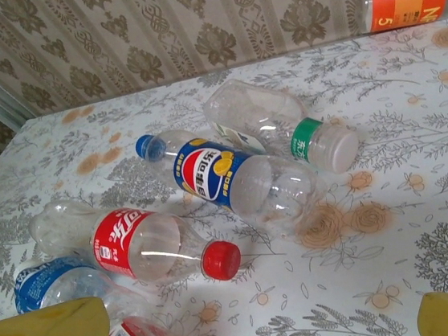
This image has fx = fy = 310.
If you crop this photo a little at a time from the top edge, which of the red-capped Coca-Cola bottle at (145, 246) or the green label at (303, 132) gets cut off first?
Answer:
the green label
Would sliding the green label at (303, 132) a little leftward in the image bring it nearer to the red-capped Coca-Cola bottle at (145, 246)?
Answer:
yes
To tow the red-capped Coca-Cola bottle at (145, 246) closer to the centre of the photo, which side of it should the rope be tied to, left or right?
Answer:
right
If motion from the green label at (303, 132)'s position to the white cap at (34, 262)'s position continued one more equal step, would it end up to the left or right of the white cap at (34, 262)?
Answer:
left
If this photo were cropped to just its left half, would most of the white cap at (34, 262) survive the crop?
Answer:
yes
